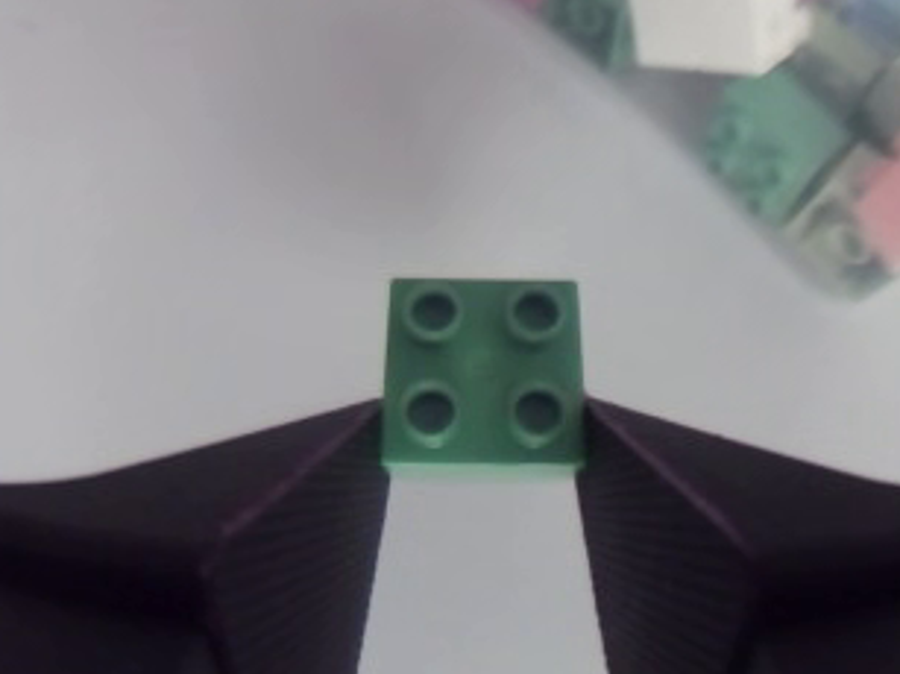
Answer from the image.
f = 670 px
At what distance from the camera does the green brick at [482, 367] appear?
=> I'd say 101 millimeters.
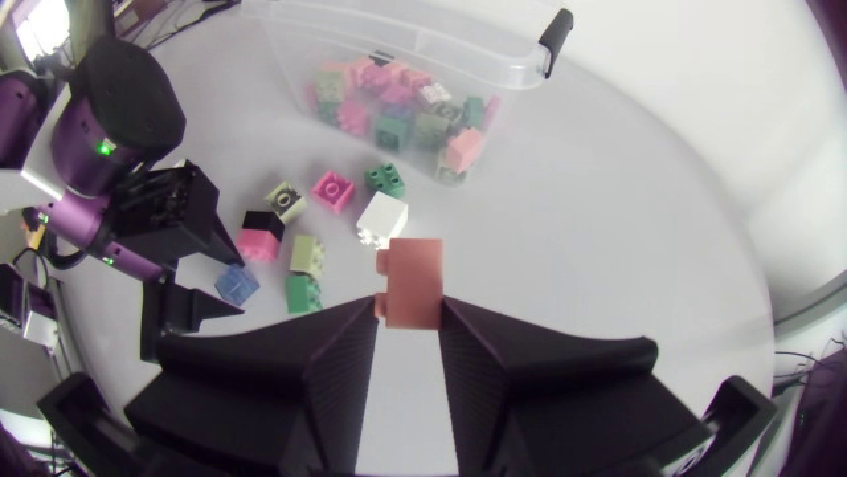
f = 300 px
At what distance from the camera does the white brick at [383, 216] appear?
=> I'd say 263 millimeters.
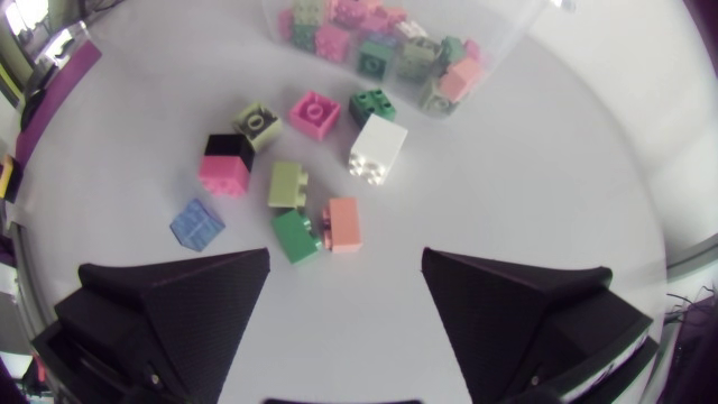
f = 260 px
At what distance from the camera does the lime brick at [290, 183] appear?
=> I'd say 168 millimeters.
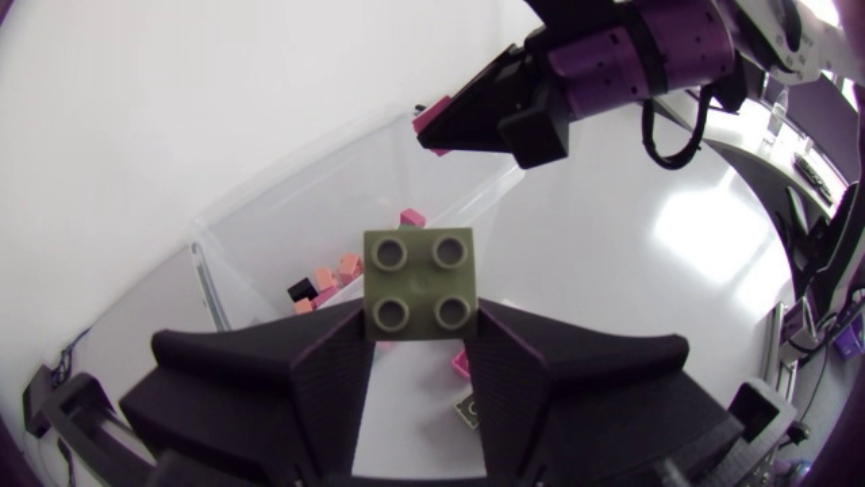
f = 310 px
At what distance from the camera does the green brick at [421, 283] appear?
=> I'd say 78 millimeters.
